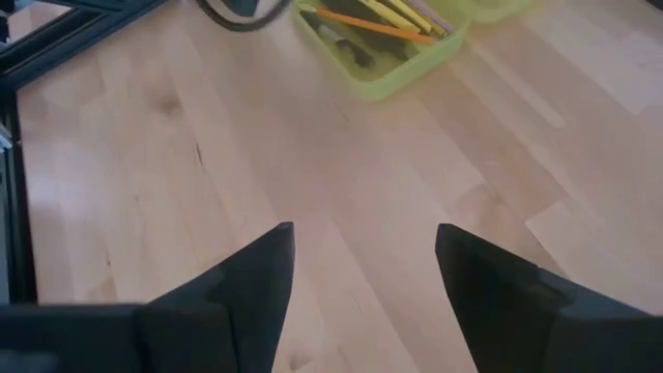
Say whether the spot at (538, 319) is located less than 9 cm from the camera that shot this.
yes
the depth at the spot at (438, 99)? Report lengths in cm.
34.9 cm
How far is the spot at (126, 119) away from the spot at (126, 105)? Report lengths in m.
0.024 m
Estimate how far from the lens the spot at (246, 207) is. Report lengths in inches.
13.8 in
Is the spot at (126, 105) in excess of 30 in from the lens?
no
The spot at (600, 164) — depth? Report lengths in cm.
29.3 cm
